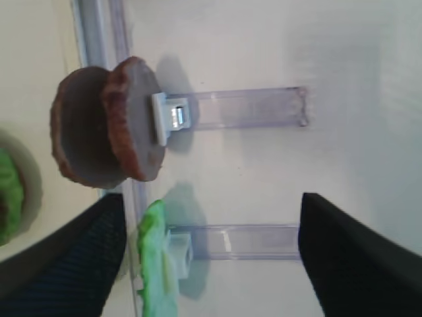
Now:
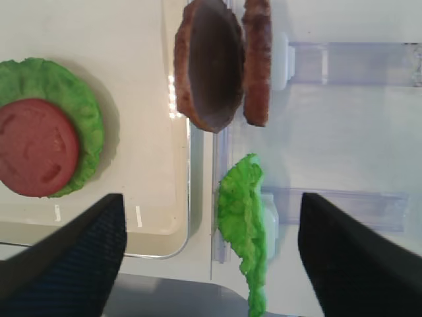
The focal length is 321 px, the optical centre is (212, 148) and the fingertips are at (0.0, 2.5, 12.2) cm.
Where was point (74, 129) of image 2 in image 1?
out of view
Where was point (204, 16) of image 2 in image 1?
[77, 90]
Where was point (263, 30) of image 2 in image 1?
[117, 106]
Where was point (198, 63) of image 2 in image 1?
[74, 133]
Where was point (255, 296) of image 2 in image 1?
out of view
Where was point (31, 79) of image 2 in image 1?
out of view
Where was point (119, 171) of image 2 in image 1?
[46, 221]
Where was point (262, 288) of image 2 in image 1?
out of view
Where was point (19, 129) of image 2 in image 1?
out of view
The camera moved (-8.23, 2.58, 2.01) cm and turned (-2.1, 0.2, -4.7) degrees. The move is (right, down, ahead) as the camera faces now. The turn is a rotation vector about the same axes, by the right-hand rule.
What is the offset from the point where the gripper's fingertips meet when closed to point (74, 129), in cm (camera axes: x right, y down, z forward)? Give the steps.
Same point in image 1: out of view, so can't triangulate
Depth ≈ 27.2 cm
Right of the camera = (x − centre x) × depth / focal length = (74 − 212) × 27.2 / 321 = -11.7 cm
Down from the camera = (y − centre y) × depth / focal length = (129 − 148) × 27.2 / 321 = -1.6 cm
From the fingertips = (right, down, depth) − fingertips = (-11.7, -1.6, 27.2) − (0.0, 2.5, 12.2) = (-11.7, -4.1, 15.0) cm
Between the fingers? no
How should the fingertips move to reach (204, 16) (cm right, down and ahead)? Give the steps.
Same point in image 1: (77, 90)
Lens distortion: small
With the camera's turn undone = (77, 90) rotated by (2.1, -0.2, 4.7) degrees = (80, 67)
Shift in x = 80 − 204 = -124 px
Pixels from centre = 80 − 212 = -132 px
Depth = (focal length × move right − pixels from centre × move ahead) / shift = (321 × (-8.23) − (-132) × 2.01) / (-124) = (-2641.83 − (-265.32)) / (-124) = -2376.51 / (-124) = 19.2 cm
Right of the camera = (x − centre x) × depth / focal length = (204 − 212) × 19.2 / 321 = -0.5 cm
Down from the camera = (y − centre y) × depth / focal length = (16 − 148) × 19.2 / 321 = -7.9 cm
From the fingertips = (right, down, depth) − fingertips = (-0.5, -7.9, 19.2) − (0.0, 2.5, 12.2) = (-0.5, -10.4, 7.0) cm
Between the fingers? no
